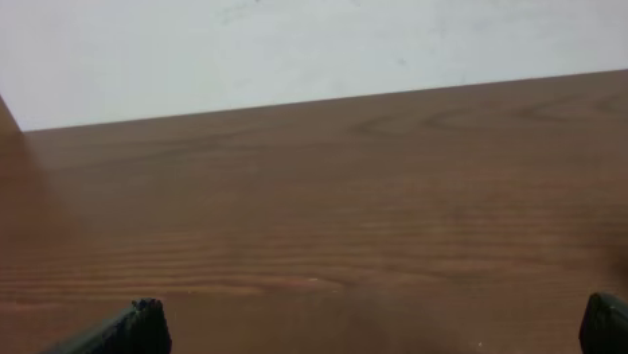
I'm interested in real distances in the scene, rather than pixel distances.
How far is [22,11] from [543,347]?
28.45 inches

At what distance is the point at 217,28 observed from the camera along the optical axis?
1.956 ft

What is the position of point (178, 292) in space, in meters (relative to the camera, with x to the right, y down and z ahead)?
(-0.105, 0.091, 0.359)

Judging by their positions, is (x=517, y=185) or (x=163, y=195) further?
(x=163, y=195)

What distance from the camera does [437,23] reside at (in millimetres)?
549

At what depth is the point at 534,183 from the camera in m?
0.385

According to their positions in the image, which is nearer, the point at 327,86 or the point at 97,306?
the point at 97,306

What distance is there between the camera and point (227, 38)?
1.972ft

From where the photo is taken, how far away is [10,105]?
0.707 m

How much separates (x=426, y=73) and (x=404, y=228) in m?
0.298

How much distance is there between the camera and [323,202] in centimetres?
42.3

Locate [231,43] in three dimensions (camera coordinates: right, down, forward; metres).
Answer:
(-0.110, -0.181, 0.604)

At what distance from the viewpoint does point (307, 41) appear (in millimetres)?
587

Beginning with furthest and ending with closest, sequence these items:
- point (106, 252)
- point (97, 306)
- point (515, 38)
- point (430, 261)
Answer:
point (515, 38)
point (106, 252)
point (97, 306)
point (430, 261)

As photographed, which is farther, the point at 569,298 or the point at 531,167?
the point at 531,167

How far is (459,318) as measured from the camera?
0.284 metres

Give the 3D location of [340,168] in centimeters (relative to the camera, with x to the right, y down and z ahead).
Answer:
(3.0, -0.9, 46.7)

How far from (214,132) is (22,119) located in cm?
33.4

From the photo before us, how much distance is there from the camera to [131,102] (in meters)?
0.676

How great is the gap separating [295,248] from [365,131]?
0.206m

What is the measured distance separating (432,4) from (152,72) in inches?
15.69

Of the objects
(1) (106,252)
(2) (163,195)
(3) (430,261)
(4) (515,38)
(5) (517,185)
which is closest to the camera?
(3) (430,261)

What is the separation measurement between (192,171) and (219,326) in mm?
241
